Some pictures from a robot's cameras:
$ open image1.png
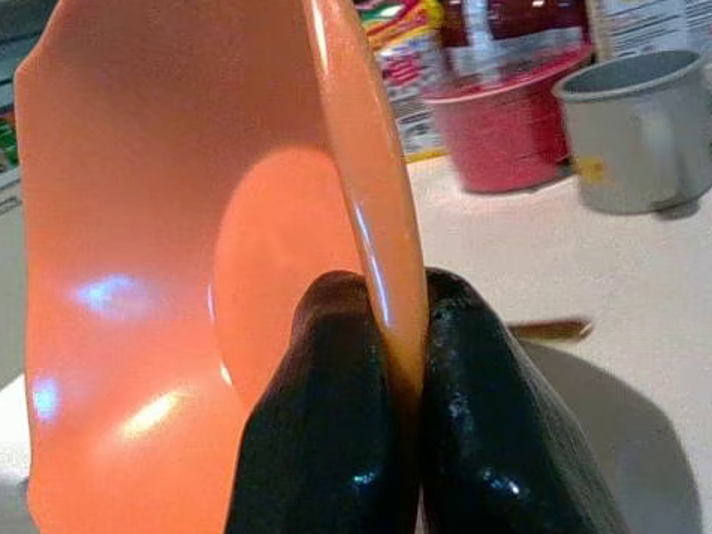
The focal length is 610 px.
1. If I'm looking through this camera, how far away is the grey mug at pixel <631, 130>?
Roughly 33.4 cm.
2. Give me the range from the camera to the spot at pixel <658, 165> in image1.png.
Roughly 33.7 cm.
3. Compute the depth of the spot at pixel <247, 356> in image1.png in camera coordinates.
Roughly 20.0 cm.
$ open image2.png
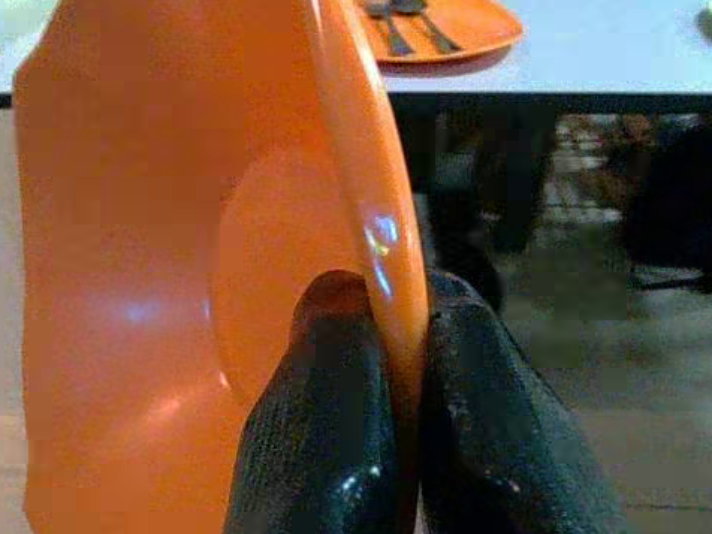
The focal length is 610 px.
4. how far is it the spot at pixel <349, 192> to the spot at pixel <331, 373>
Roughly 2.2 cm.
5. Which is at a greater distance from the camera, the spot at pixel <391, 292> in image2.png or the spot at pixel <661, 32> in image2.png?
The spot at pixel <661, 32> in image2.png.
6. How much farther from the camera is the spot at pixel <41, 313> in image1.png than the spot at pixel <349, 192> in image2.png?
14.4 cm.
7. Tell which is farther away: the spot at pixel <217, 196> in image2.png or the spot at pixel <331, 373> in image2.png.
The spot at pixel <217, 196> in image2.png.
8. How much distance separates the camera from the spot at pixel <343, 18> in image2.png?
Roughly 7.5 cm.
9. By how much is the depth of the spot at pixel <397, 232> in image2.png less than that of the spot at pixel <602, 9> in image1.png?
31.5 cm.
